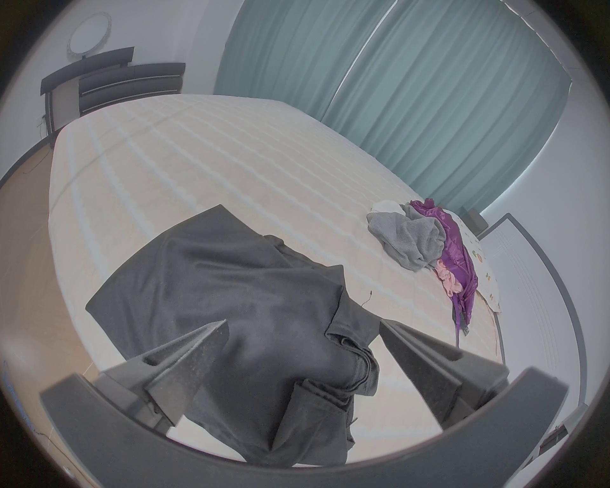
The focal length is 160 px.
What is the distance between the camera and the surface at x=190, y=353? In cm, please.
5.4 cm.
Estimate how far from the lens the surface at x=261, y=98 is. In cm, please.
139.3 cm.
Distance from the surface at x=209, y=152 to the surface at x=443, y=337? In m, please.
0.686 m.
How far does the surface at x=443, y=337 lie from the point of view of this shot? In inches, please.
11.0 in.
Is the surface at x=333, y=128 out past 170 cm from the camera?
Nope.
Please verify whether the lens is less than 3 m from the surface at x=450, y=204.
Yep.
